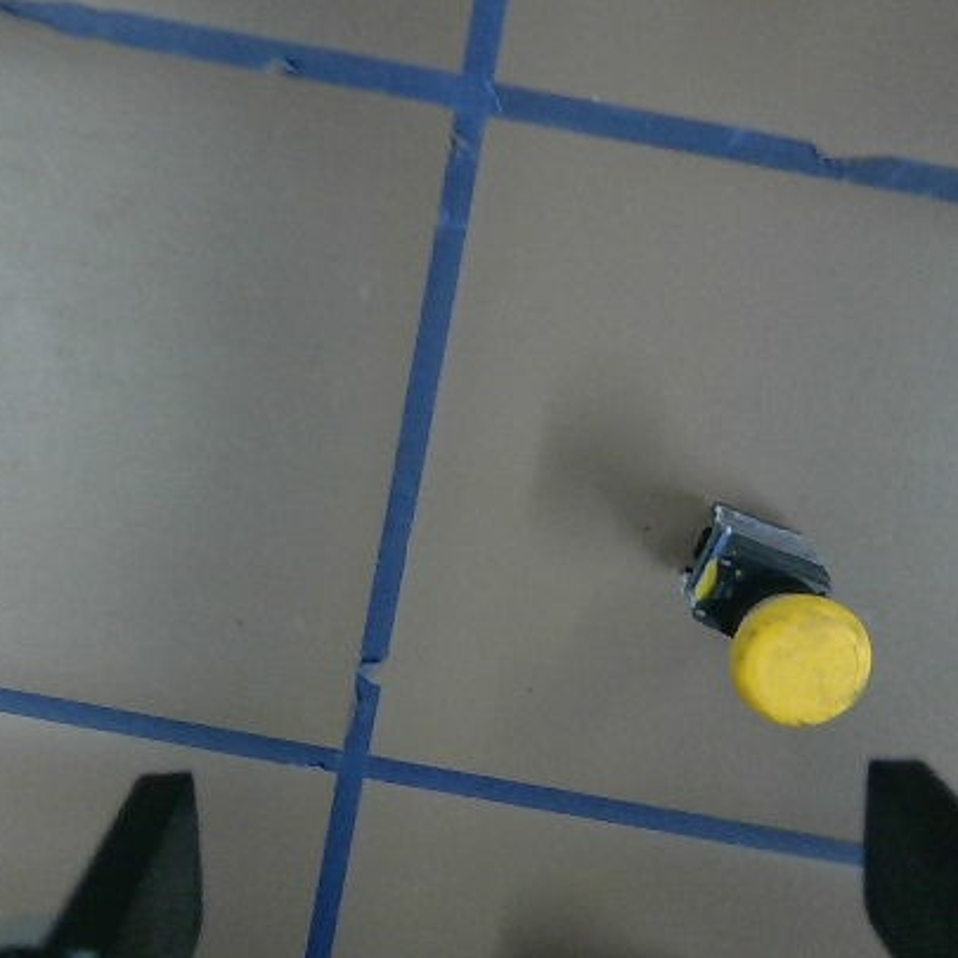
If I'm looking through this camera, how far away is the yellow button at pixel (786, 649)? Measure in mm.
roughly 324 millimetres

In the left-right direction, how far is the yellow button at pixel (786, 649) from the fingers? Measure in mm.
right by 89 millimetres

